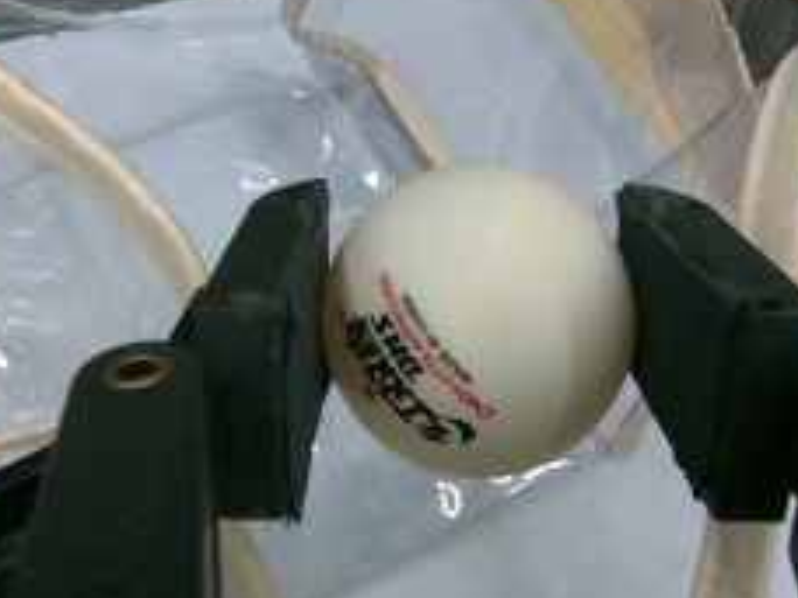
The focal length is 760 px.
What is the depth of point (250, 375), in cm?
7.3
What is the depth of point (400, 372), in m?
0.085
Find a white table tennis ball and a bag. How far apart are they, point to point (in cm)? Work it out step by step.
White table tennis ball: pixel (477, 330), depth ≈ 8.3 cm
Bag: pixel (673, 33), depth ≈ 20.5 cm
Offset across the image ≈ 8.6 cm
Depth offset = 20.5 - 8.3 = 12.2 cm
Total distance = √(offset across the image² + depth offset²) = √(8.6² + 12.2²) = 14.9 cm
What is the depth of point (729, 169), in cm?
13.1
